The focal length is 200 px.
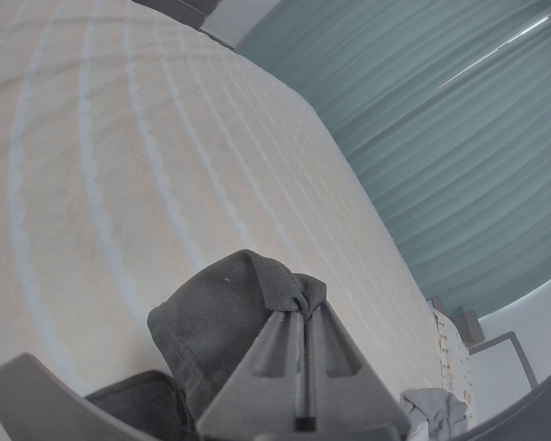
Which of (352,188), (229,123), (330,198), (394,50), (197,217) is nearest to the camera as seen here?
(197,217)

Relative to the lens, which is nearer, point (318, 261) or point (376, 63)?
point (318, 261)

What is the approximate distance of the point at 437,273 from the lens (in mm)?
1157

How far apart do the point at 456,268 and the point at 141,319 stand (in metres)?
1.683

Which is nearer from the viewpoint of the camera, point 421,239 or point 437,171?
point 437,171

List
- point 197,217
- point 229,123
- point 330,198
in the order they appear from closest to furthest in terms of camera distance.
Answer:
point 197,217
point 229,123
point 330,198

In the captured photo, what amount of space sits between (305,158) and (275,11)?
1.960 meters

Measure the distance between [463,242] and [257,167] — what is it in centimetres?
147.3

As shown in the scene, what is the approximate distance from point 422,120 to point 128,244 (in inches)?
59.85

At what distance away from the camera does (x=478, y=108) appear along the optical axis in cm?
75.6

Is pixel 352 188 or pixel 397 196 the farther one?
pixel 397 196

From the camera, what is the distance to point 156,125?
0.235m

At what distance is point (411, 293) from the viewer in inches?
30.91

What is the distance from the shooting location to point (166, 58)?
29.3 cm

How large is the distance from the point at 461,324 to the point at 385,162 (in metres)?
1.357

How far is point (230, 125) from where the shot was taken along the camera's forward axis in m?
0.361

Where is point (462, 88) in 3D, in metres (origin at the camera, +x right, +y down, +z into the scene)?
(1.193, -0.828, 0.779)

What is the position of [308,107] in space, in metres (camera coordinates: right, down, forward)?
(0.178, -0.634, 1.014)

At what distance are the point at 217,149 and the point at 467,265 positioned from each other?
65.34 inches

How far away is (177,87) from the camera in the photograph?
291mm

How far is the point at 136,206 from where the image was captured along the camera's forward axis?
0.603ft

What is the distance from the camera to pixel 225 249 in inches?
9.49

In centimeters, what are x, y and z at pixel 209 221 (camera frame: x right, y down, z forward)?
(-8.0, 0.2, 24.3)
